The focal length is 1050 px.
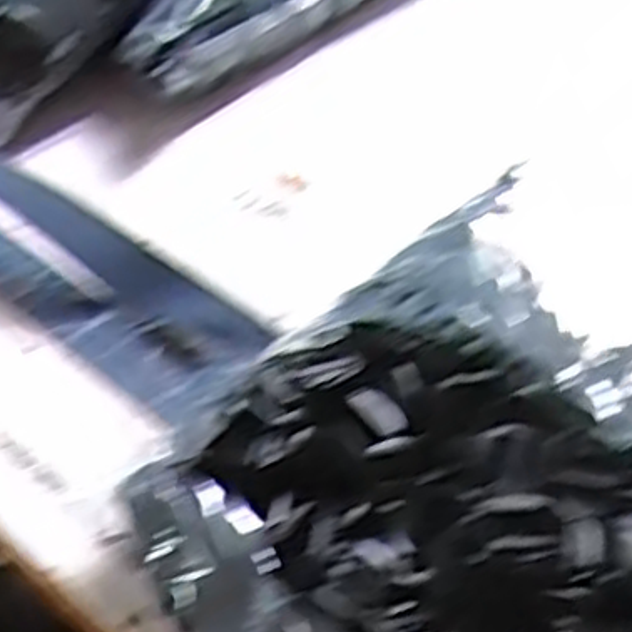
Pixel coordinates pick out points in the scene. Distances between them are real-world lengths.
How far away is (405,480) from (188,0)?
358 millimetres

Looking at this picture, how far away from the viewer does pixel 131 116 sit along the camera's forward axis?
0.681 meters

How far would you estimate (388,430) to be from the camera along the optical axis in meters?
0.473

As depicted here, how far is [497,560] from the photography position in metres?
0.410

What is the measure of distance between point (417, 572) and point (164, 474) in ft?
0.375

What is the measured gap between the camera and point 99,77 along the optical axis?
671mm

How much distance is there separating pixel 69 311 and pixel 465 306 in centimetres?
22.1

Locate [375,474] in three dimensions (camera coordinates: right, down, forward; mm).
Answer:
(26, 70, 460)

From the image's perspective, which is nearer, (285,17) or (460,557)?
(460,557)

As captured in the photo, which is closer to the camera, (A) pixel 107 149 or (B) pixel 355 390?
(B) pixel 355 390

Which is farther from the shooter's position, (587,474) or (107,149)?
(107,149)

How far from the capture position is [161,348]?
1.802 feet

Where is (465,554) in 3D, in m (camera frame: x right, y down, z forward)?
(0.060, 0.096, 0.416)

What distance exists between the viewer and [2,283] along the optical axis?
59.4cm

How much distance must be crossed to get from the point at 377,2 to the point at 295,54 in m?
0.083

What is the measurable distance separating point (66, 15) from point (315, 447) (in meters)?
0.333

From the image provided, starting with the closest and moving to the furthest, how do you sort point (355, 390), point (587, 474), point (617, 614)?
point (617, 614) < point (587, 474) < point (355, 390)

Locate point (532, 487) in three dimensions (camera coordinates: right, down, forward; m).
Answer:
(0.091, 0.072, 0.435)

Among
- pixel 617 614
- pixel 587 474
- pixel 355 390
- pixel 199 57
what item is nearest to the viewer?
pixel 617 614

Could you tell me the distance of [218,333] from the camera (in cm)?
55.2

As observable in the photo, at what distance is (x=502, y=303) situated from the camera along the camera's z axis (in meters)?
0.483

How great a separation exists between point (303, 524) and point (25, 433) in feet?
0.519

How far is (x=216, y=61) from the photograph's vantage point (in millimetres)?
668
